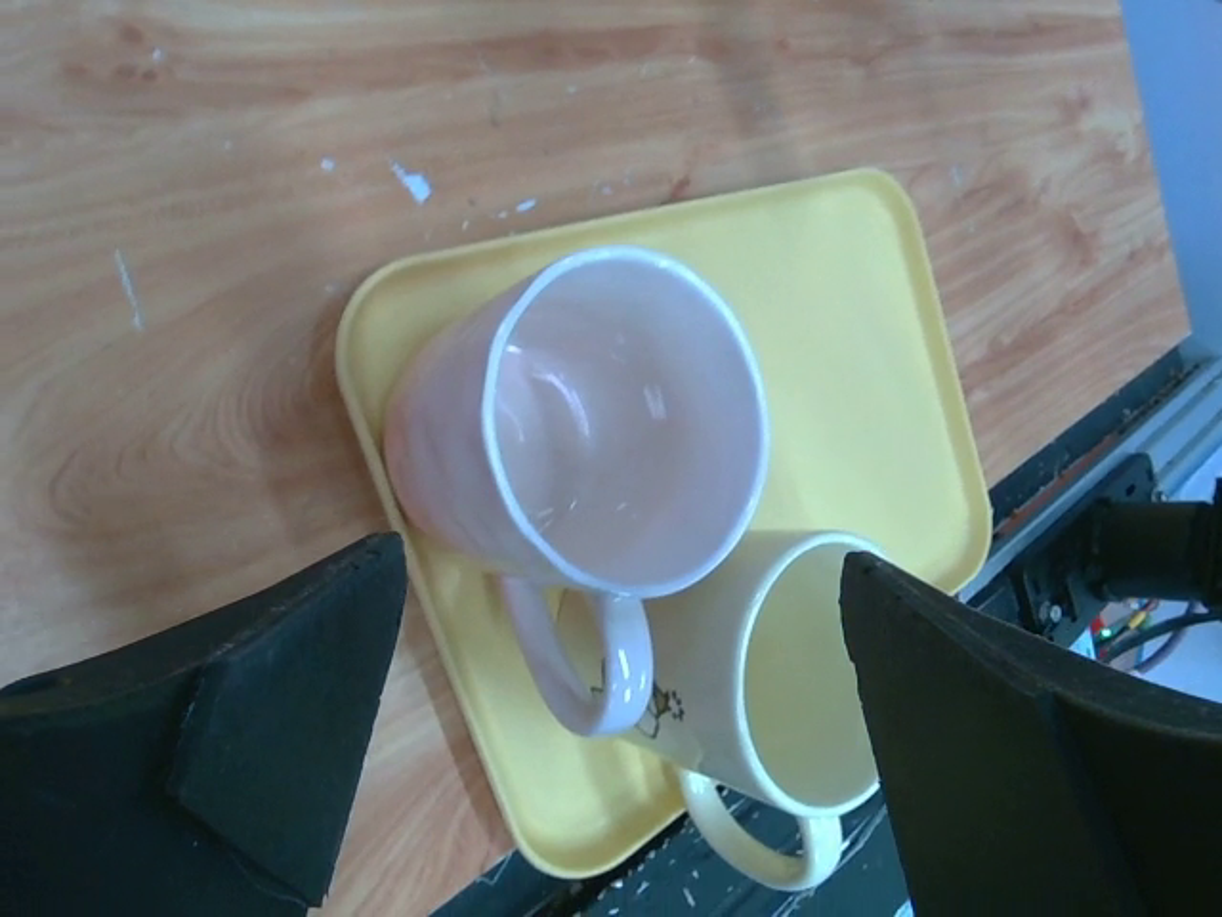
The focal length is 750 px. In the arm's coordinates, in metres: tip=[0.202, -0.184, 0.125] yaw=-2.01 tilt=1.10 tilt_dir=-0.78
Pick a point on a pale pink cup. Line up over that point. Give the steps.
Pale pink cup: at (579, 428)
Going straight down, the gripper lands at: (543, 556)
Gap right in the image ≈ 0.052 m
Gap up in the image ≈ 0.047 m
Image right, in the arm's axes = (cos(yaw), sin(yaw)) = (cos(-2.01), sin(-2.01)) = (-0.425, -0.905)
Image up, in the arm's axes = (-sin(yaw), cos(yaw)) = (0.905, -0.425)
Move = gap right · image right + gap up · image up = 0.052 · (-0.425, -0.905) + 0.047 · (0.905, -0.425) = (0.020, -0.067) m
Goal = tip + move = (0.202, -0.184) + (0.020, -0.067) = (0.222, -0.251) m
Length of the move = √(0.020² + (-0.067)²) = 0.070 m
Lined up before moving (within 0.02 m)? 0.070 ≥ 0.02, so no
